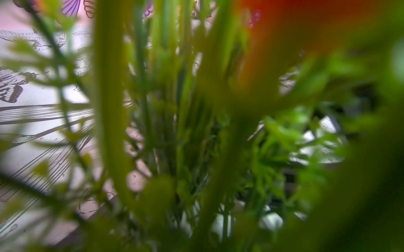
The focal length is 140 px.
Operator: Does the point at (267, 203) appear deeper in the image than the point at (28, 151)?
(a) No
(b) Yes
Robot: a
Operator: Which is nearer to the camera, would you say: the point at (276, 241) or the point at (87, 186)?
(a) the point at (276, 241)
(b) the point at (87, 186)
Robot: a
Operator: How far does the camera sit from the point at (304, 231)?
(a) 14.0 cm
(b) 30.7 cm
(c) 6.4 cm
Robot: c
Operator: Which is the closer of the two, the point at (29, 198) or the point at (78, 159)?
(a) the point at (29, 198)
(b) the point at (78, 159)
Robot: a
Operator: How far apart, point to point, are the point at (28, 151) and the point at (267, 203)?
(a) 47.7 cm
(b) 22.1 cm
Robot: b
